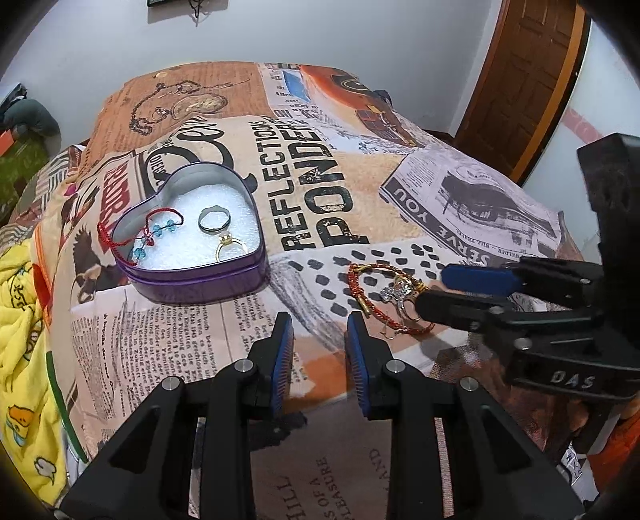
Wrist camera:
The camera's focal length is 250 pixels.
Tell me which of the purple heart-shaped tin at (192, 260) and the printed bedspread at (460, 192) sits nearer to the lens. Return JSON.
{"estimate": "purple heart-shaped tin"}

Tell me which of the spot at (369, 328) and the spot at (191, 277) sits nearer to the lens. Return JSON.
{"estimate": "spot at (191, 277)"}

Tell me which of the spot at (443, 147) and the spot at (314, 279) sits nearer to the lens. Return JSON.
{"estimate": "spot at (314, 279)"}

